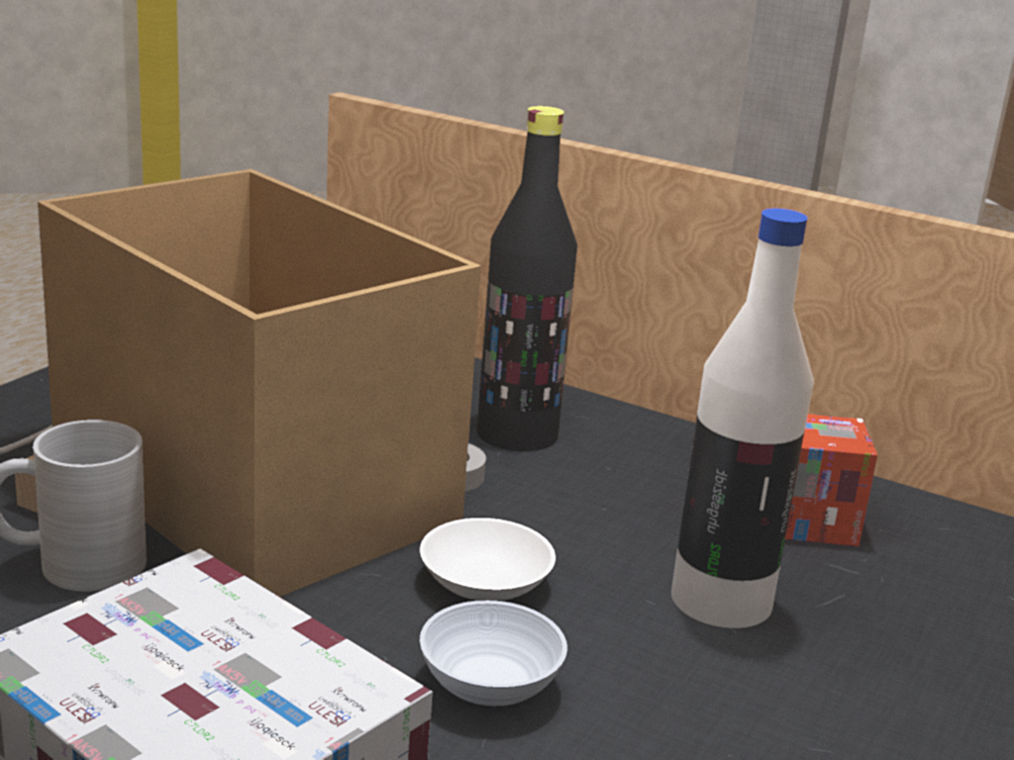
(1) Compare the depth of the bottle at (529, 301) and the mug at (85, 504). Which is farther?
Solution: The bottle.
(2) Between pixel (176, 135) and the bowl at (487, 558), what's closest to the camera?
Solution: The bowl at (487, 558).
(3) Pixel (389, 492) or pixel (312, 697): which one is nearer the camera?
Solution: Pixel (312, 697).
